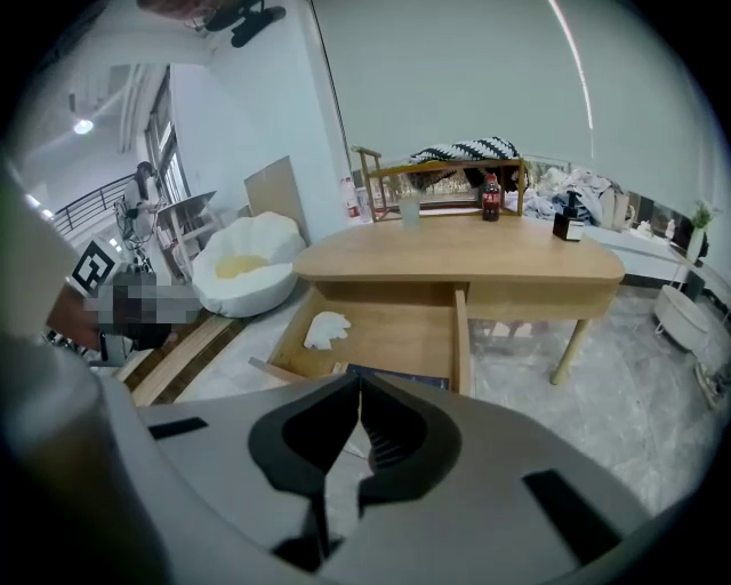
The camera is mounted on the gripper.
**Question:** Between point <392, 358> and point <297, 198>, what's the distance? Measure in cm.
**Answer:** About 133.7 centimeters apart.

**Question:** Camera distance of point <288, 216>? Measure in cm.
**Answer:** About 131.2 centimeters from the camera.

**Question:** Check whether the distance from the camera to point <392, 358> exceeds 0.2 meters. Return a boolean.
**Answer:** true

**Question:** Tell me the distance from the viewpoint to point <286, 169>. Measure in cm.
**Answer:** That's 110.9 centimeters.

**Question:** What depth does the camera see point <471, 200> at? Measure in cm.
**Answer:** Roughly 102.2 centimeters.

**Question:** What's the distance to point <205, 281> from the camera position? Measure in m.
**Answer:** 0.953 meters or so.

